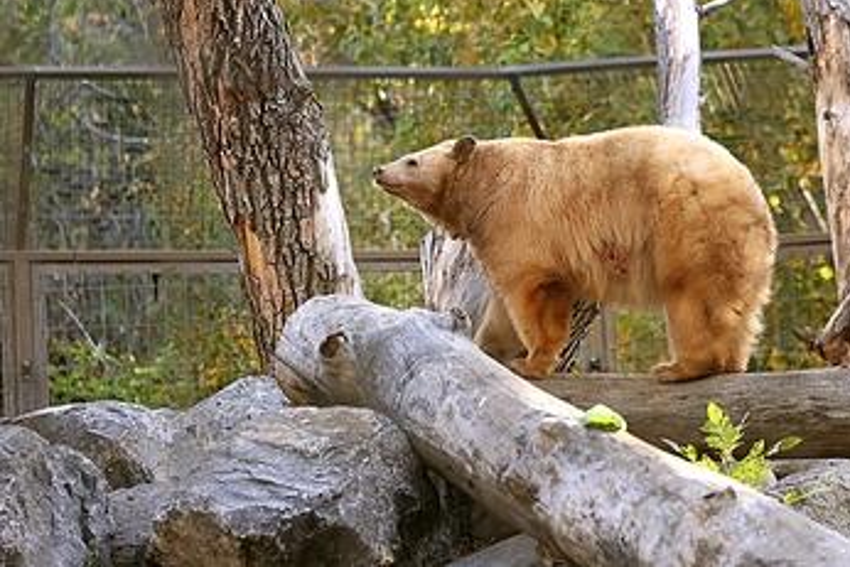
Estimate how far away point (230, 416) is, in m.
16.000
